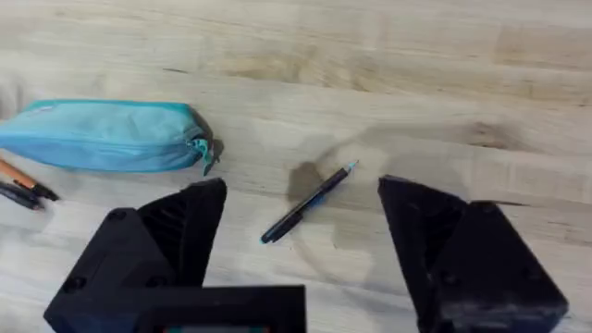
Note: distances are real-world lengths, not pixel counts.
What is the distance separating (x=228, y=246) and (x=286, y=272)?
7.6cm

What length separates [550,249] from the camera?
1.198ft

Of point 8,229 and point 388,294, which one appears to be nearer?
point 388,294

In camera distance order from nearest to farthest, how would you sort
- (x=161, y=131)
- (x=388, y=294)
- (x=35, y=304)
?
1. (x=161, y=131)
2. (x=388, y=294)
3. (x=35, y=304)

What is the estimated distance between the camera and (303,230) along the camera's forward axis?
0.398 meters

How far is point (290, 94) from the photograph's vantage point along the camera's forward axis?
398 mm

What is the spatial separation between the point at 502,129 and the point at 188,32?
0.381 meters

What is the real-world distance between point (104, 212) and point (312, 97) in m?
0.300

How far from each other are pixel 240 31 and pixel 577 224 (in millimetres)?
433

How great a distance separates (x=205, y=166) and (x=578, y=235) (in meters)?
0.420

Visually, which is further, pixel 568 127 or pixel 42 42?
pixel 42 42

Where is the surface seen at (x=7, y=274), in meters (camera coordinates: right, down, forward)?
(-0.388, 0.150, 0.448)

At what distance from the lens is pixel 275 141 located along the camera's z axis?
40.1 centimetres

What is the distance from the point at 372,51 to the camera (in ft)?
1.267

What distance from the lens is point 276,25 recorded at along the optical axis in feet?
1.312

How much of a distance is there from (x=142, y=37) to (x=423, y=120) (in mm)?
354

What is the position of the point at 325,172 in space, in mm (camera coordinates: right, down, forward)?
(29, 13, 394)

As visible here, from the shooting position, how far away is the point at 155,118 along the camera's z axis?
363 millimetres

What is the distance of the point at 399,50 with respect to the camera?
38.3cm

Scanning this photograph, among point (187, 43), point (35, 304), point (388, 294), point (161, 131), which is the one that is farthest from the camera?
point (35, 304)

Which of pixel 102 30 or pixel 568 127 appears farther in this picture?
pixel 102 30

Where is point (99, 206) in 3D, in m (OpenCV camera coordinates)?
(-0.256, 0.058, 0.430)

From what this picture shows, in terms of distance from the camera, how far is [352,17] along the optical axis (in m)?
0.389
